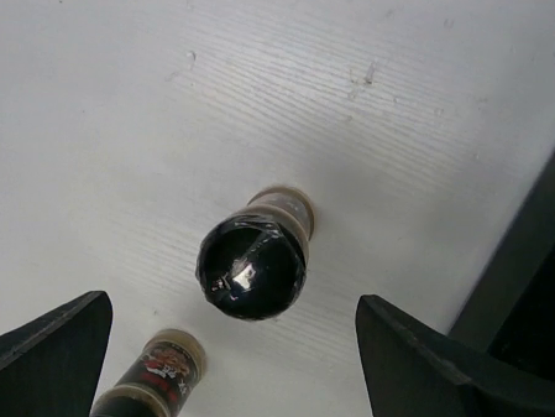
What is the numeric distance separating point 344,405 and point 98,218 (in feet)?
0.62

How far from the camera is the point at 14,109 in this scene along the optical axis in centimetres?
28.5

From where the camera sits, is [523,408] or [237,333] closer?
[523,408]

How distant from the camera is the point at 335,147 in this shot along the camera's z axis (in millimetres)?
270

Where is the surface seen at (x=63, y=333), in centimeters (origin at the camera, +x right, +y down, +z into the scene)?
(-5.0, 2.9, 10.9)

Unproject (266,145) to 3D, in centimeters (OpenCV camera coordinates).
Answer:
(-0.6, -3.5, 27.3)

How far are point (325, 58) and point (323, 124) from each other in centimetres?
3.4

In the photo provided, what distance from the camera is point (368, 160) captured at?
0.27 m

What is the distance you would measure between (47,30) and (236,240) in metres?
0.19

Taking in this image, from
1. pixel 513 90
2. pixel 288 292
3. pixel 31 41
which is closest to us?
pixel 288 292

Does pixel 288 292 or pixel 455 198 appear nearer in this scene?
pixel 288 292

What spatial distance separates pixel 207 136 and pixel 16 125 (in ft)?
0.39

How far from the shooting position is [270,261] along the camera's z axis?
6.78 inches

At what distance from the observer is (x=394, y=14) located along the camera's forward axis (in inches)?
10.12

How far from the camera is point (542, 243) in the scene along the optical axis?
0.743 feet

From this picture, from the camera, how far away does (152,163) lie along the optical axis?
0.28m

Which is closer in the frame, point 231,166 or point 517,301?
point 517,301

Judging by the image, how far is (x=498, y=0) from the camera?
0.825ft

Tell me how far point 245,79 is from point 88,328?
0.18 metres

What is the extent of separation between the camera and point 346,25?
0.854 ft

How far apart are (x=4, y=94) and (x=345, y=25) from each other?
201 mm

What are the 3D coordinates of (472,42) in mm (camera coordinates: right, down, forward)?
(98, -83, 255)

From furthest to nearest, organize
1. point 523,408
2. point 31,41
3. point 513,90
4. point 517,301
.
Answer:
point 31,41, point 513,90, point 517,301, point 523,408
